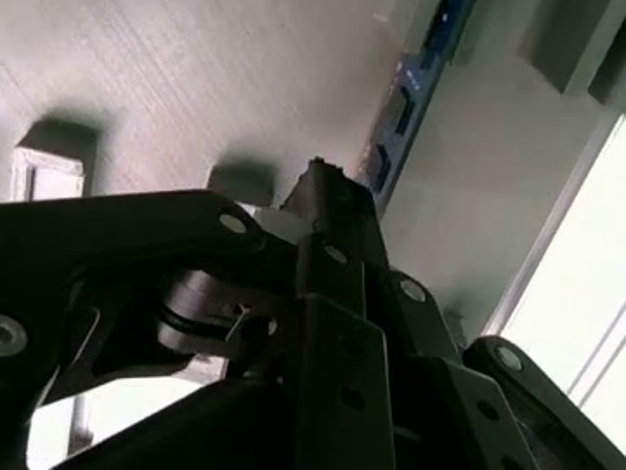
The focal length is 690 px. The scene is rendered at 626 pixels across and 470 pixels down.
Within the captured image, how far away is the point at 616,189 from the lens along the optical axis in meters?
0.190

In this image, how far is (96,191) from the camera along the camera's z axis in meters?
0.181

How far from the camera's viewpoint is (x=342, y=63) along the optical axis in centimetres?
16.5

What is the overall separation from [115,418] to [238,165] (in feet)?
0.366

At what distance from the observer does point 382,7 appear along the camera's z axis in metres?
0.159

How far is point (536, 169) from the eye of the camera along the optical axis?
18.1cm

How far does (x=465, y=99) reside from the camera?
0.171 metres

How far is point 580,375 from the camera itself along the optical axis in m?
0.224

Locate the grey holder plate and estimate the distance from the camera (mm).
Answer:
(163, 18), 159 mm

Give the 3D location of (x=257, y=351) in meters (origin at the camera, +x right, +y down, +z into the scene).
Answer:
(-0.009, 0.019, 0.111)

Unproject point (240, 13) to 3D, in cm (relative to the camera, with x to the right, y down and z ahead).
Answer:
(-1.7, -5.1, 15.9)

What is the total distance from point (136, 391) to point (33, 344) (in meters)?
0.161

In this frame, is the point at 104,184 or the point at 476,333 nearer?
the point at 104,184

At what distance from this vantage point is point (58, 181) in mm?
169

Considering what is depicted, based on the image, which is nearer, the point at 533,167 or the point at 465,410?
the point at 465,410

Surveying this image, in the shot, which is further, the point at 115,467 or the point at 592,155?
the point at 592,155

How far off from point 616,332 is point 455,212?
7.2 centimetres

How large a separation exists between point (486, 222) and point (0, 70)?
13.1 cm
